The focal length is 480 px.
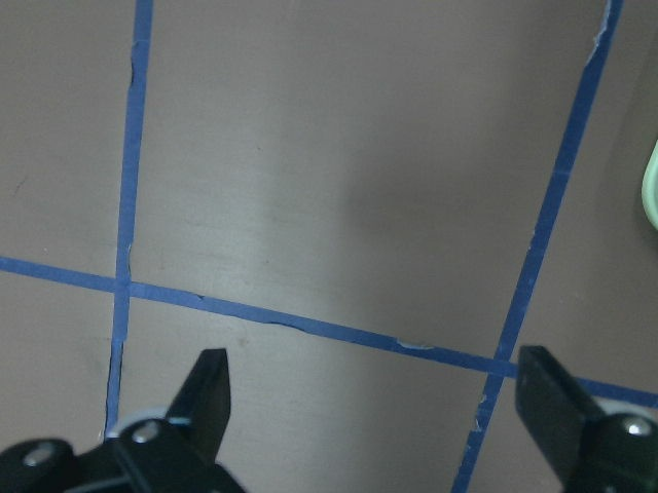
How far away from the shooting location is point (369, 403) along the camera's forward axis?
0.308 m

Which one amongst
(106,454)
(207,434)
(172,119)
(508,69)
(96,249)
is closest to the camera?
(106,454)

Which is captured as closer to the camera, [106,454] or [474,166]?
[106,454]

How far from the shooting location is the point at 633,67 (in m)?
0.246

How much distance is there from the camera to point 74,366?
1.052 feet

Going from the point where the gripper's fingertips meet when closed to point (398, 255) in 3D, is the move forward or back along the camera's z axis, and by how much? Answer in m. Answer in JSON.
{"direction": "forward", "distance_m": 0.123}

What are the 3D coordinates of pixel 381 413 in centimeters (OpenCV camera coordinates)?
(2.9, 10.8, 30.9)

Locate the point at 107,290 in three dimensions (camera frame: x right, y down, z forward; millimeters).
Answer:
(-146, 29, 305)

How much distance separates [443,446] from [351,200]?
171mm

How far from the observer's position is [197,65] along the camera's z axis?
0.266 metres

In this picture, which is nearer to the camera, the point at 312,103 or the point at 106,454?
the point at 106,454

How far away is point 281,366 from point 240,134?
14.6 cm

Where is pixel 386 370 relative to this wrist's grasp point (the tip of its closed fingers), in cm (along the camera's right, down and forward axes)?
(1.9, 4.0, 14.2)

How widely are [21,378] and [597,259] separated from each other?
0.378 metres

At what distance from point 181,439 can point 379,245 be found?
0.641ft

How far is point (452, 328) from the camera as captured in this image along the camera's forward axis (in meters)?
0.290

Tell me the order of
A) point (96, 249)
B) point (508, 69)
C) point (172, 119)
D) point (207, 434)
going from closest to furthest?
point (207, 434) < point (508, 69) < point (172, 119) < point (96, 249)

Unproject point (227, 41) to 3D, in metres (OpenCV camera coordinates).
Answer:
(-0.060, -0.111, 0.261)

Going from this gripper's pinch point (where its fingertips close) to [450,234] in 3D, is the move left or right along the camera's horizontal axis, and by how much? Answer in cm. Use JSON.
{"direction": "right", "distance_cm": 5.4}

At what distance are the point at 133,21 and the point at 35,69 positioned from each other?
0.216ft

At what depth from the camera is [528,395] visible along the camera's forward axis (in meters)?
0.136

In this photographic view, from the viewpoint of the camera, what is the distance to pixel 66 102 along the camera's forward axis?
10.91 inches

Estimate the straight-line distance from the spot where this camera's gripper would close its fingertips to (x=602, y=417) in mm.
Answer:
71

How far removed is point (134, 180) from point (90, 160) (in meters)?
0.028

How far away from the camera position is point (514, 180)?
0.872 ft

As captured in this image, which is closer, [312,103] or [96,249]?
[312,103]

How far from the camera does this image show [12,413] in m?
0.335
